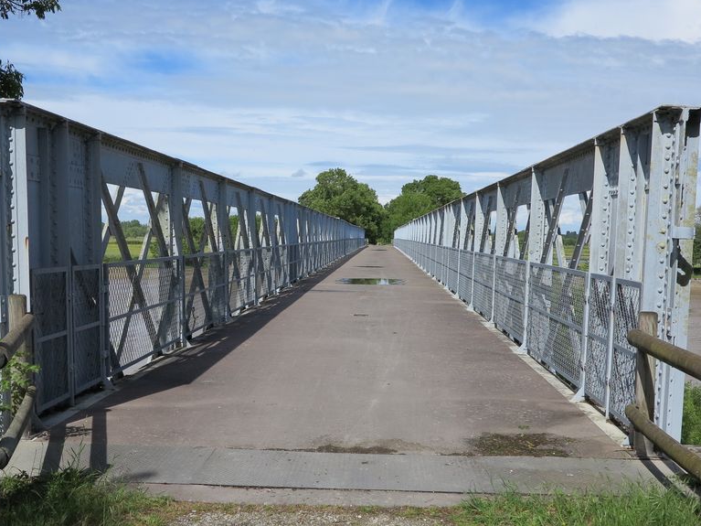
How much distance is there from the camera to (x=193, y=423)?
21.2 ft

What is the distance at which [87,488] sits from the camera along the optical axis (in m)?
4.43

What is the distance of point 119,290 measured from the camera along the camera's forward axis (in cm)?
823

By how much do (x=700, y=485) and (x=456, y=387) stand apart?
3744 millimetres

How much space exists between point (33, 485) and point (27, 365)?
0.96 meters

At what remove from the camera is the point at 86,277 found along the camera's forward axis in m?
7.28

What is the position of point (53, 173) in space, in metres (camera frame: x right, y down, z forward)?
(-2.56, -0.77, 6.68)

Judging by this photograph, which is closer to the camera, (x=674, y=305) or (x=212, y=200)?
(x=674, y=305)

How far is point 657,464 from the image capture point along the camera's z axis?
209 inches

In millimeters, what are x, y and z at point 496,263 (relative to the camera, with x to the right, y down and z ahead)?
(2544, 3, 13450)

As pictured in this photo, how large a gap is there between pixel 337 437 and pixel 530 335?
17.1 ft

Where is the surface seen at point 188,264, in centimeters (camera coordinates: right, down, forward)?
(-239, 3, 1142)

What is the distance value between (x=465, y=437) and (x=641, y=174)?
2.57 metres

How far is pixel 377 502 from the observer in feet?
15.1

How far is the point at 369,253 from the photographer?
65.0m

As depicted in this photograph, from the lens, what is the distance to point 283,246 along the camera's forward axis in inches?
855

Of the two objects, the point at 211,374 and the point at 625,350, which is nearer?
the point at 625,350

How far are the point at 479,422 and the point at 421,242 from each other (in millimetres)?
33977

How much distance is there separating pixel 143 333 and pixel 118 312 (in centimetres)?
102

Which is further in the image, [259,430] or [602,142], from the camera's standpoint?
[602,142]

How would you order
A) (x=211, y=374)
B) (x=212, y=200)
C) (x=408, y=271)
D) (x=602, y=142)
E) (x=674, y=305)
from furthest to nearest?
1. (x=408, y=271)
2. (x=212, y=200)
3. (x=211, y=374)
4. (x=602, y=142)
5. (x=674, y=305)

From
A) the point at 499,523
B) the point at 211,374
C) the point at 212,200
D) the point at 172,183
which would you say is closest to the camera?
the point at 499,523

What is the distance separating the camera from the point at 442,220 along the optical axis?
27874 millimetres
